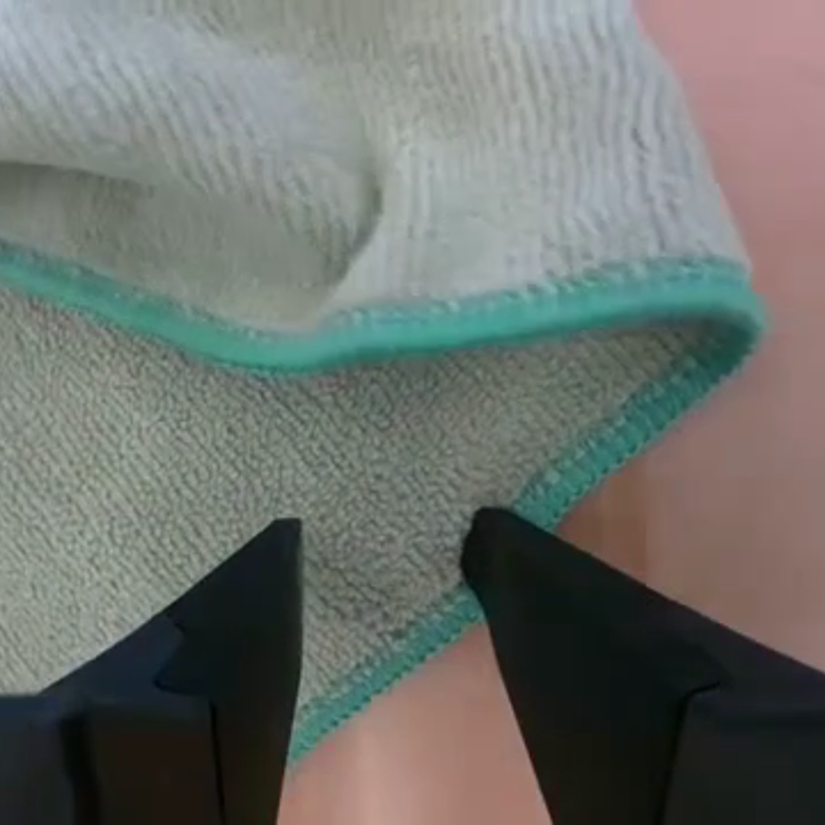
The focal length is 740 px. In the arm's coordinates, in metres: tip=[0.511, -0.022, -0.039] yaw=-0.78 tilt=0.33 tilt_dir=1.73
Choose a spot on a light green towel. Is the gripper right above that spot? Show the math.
Light green towel: at (271, 436)
Spot straight below the gripper: (398, 536)
Error right in the picture ≈ -0.021 m
Error up in the picture ≈ 0.016 m
Picture right, in the arm's axes = (cos(yaw), sin(yaw)) = (cos(-0.78), sin(-0.78)) = (0.711, -0.703)
Picture up, in the arm's axes = (-sin(yaw), cos(yaw)) = (0.703, 0.711)
Move = error right × picture right + error up × picture up = -0.021 × (0.711, -0.703) + 0.016 × (0.703, 0.711) = (-0.004, 0.026) m
New position = tip + move = (0.511, -0.022) + (-0.004, 0.026) = (0.507, 0.004) m
Distance to move = √((-0.004)² + 0.026²) = 0.026 m
Lined up (within 0.02 m)? 0.026 ≥ 0.02, so no
